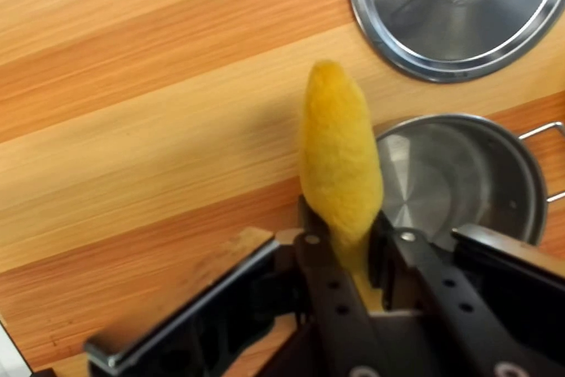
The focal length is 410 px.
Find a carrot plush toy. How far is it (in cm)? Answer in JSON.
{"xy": [342, 149], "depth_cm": 13.6}
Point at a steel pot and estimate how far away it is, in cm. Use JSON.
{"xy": [539, 199], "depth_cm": 18.5}
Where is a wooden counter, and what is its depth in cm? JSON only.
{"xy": [112, 138], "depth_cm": 19.0}
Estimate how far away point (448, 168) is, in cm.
19.1
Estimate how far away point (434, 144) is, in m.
0.188
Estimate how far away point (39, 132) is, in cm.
18.8
